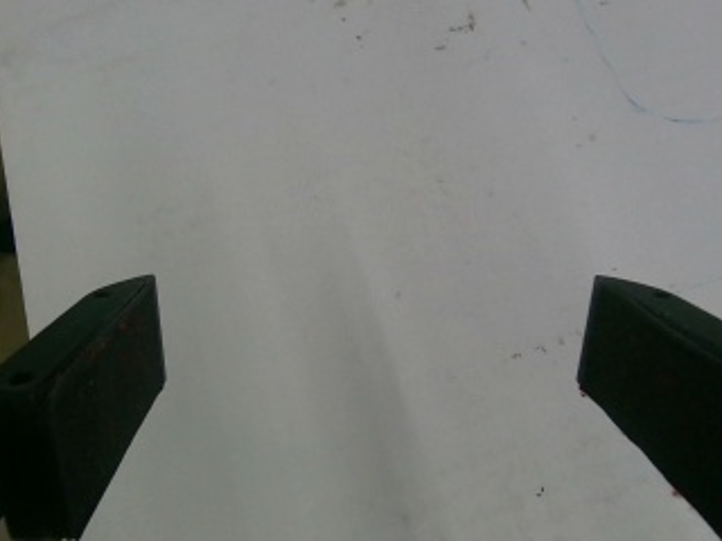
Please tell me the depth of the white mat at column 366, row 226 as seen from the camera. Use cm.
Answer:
About 22.7 cm.
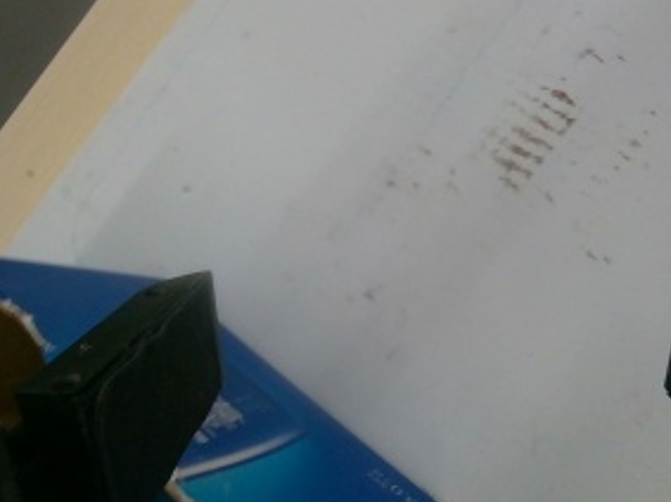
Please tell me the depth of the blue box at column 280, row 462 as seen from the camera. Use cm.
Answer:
About 24.3 cm.
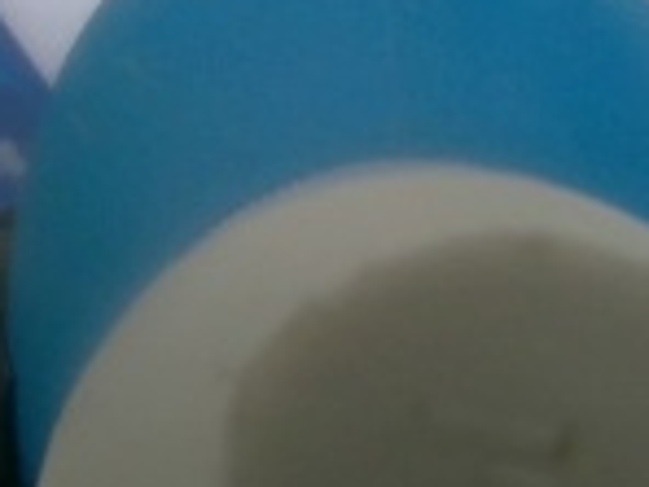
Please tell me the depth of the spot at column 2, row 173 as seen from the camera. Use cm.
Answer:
About 31.8 cm.
